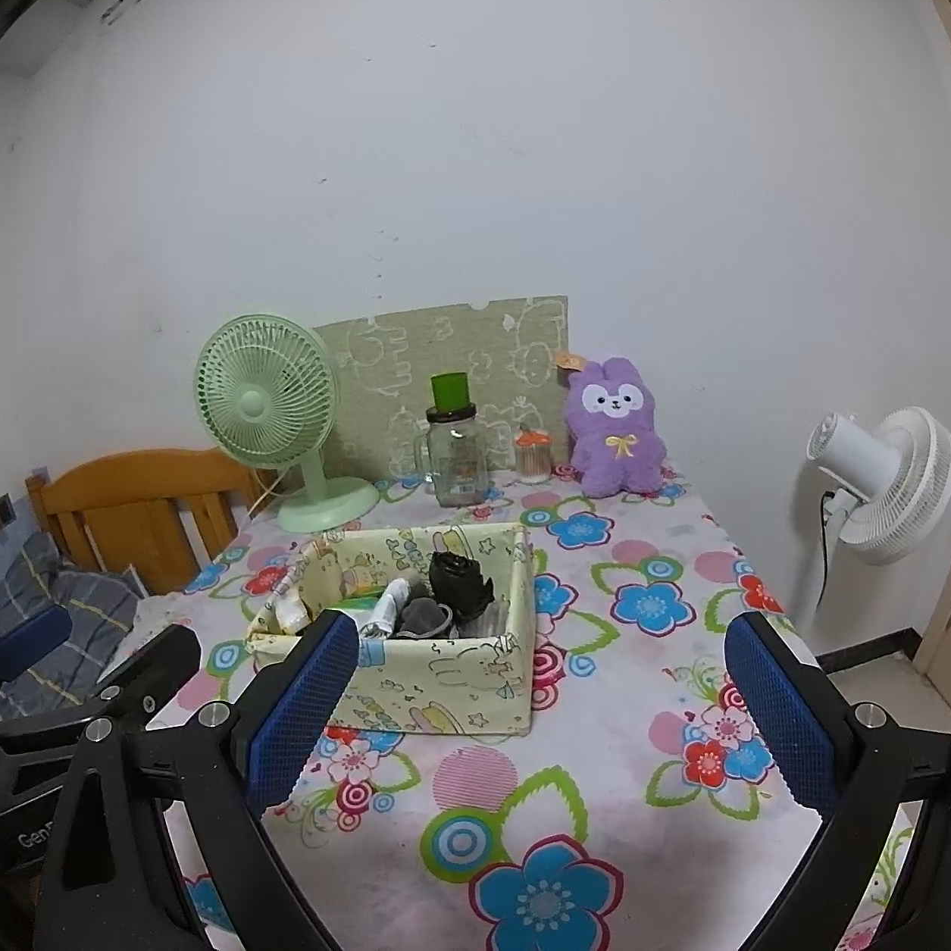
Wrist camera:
Suppose the white floor fan gets flicked horizontally so it crosses the whole picture before leaving. Does it go right or left?
=> left
Turning the photo upside down by flipping it top to bottom, on which side would the white floor fan appear, right or left?
=> right
